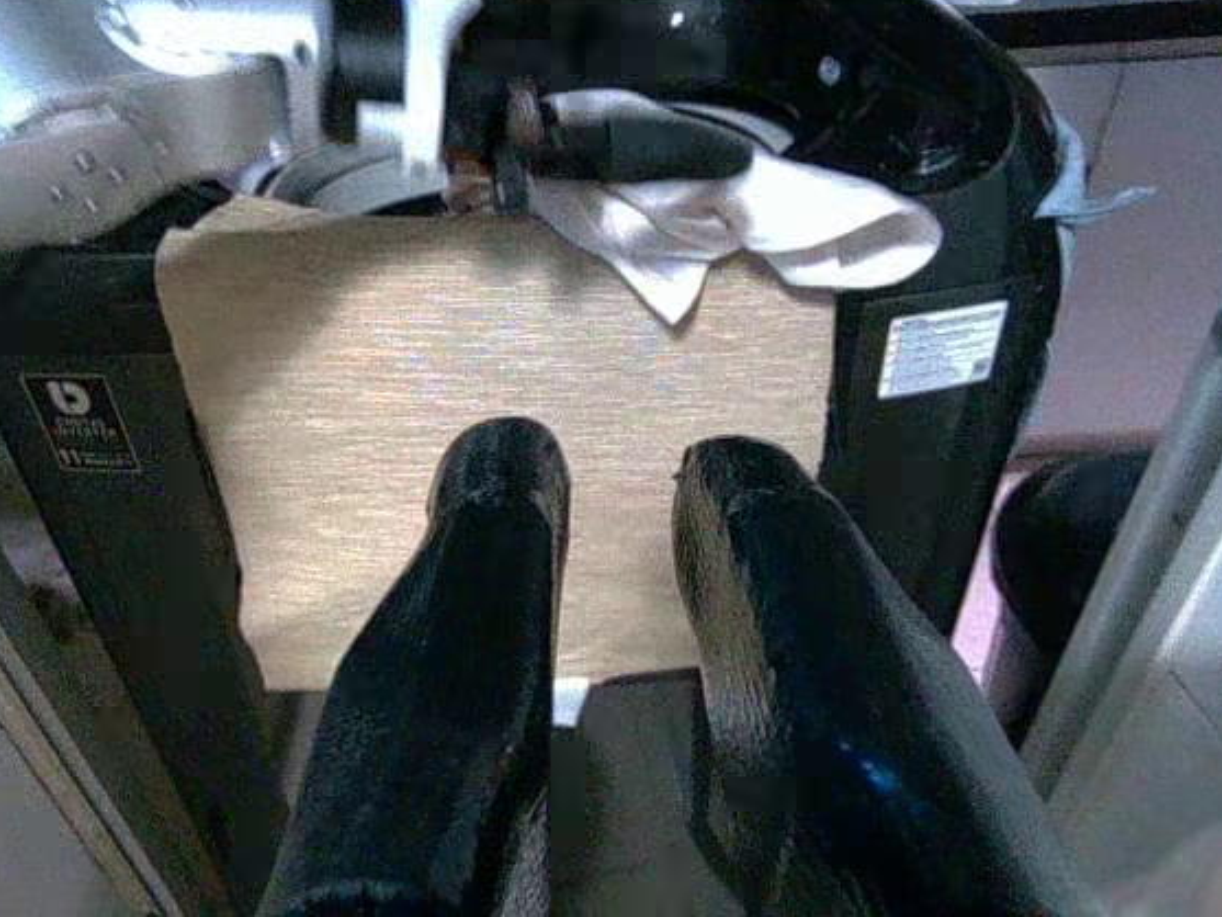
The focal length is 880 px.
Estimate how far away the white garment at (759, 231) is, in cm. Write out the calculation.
Actual size ≈ 14.1 cm
Edge pixels: (594, 254), (925, 209)
Size in the image = sqrt((925 - 594)^2 + (254 - 209)^2) = 334 px
Distance from the camera = focal length * actual size / size in the image = 880 * 14.1 / 334 = 37.1 cm
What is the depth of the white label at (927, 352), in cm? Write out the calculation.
Actual size ≈ 5.9 cm
Edge pixels: (885, 359), (998, 342)
Size in the image = sqrt((998 - 885)^2 + (359 - 342)^2) = 114 px
Distance from the camera = focal length * actual size / size in the image = 880 * 5.9 / 114 = 45.5 cm
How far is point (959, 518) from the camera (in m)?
0.50
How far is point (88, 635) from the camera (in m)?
0.58
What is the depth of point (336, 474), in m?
0.44
